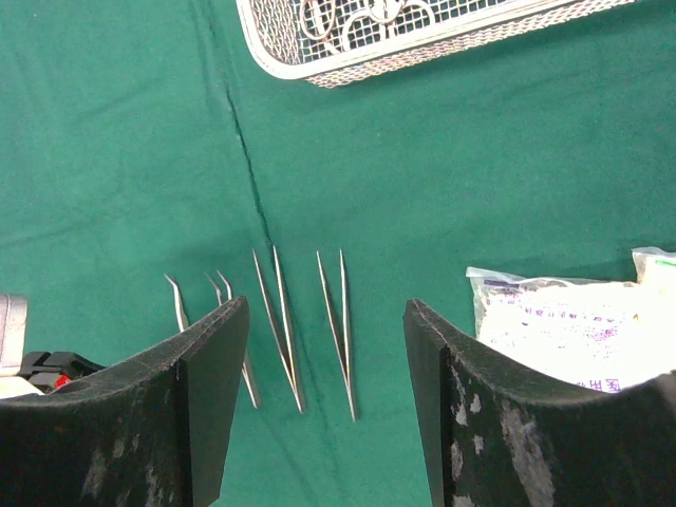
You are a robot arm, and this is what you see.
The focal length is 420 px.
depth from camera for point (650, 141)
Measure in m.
0.22
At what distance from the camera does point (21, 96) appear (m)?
0.34
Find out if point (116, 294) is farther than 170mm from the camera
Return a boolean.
true
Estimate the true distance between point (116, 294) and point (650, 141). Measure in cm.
40
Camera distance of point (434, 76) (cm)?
24
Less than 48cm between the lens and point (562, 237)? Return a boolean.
true
